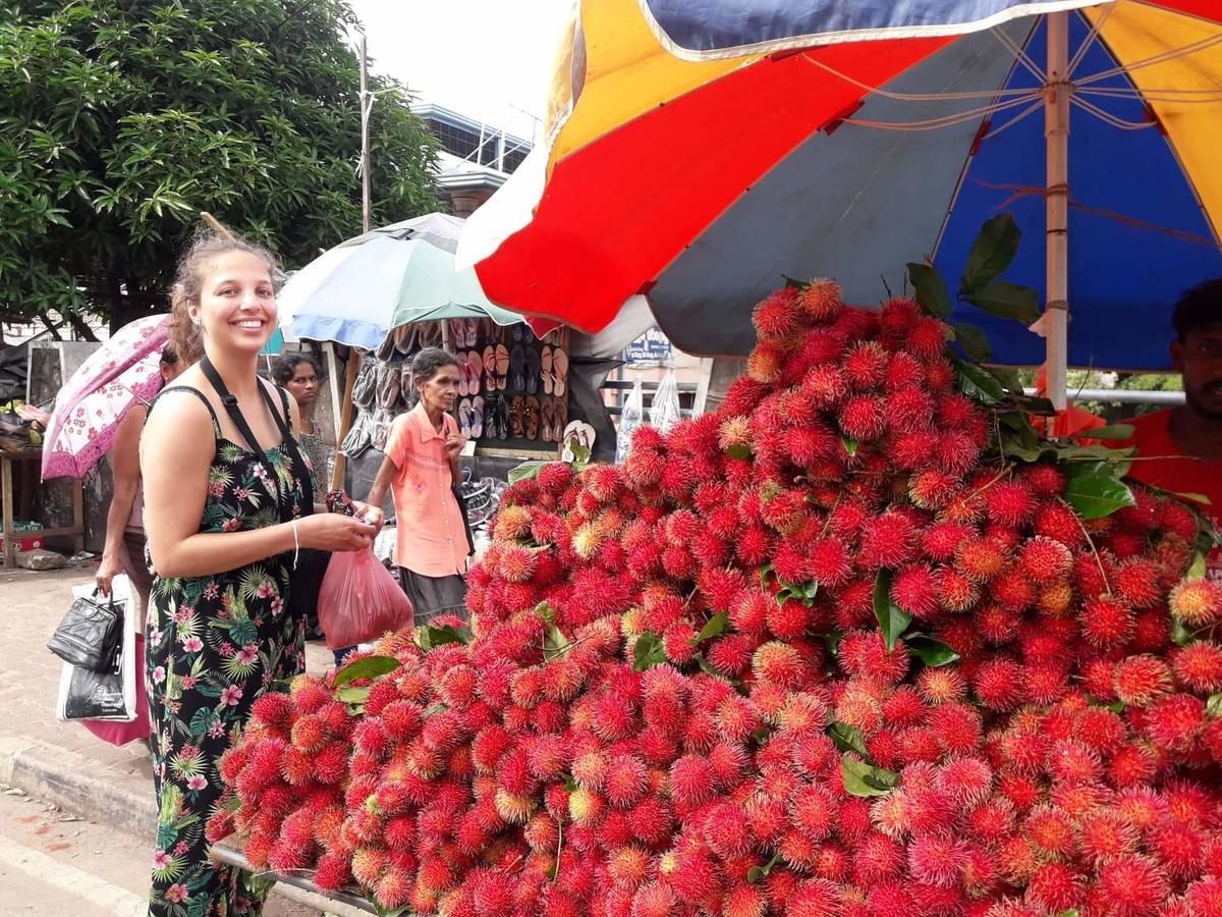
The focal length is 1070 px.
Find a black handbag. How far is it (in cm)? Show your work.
Position in the image: (90, 634)
Opposite edges: (68, 661), (112, 600)
Size in pixels = sqrt((112 - 68)**2 + (661 - 600)**2) = 75 px
Actual size ~ 27.0 cm
Distance = focal length * actual size / size in pixels = 1070 * 27.0 / 75 = 385.2 cm
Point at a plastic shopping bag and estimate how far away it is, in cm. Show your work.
Position in the image: (108, 683)
Opposite edges: (102, 736), (126, 579)
Size in pixels = sqrt((126 - 102)**2 + (736 - 579)**2) = 159 px
Actual size ~ 57.5 cm
Distance = focal length * actual size / size in pixels = 1070 * 57.5 / 159 = 386.9 cm
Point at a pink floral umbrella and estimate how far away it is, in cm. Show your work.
Position in the image: (103, 396)
Opposite edges: (44, 479), (161, 316)
Size in pixels = sqrt((161 - 44)**2 + (479 - 316)**2) = 201 px
Actual size ~ 75.9 cm
Distance = focal length * actual size / size in pixels = 1070 * 75.9 / 201 = 404.0 cm
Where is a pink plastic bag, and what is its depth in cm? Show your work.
Position in the image: (141, 710)
Opposite edges: (114, 744), (143, 635)
Size in pixels = sqrt((143 - 114)**2 + (744 - 635)**2) = 113 px
Actual size ~ 41.5 cm
Distance = focal length * actual size / size in pixels = 1070 * 41.5 / 113 = 393.0 cm
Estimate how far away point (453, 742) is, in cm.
212.3
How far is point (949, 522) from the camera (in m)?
2.004
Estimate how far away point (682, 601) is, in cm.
221.1
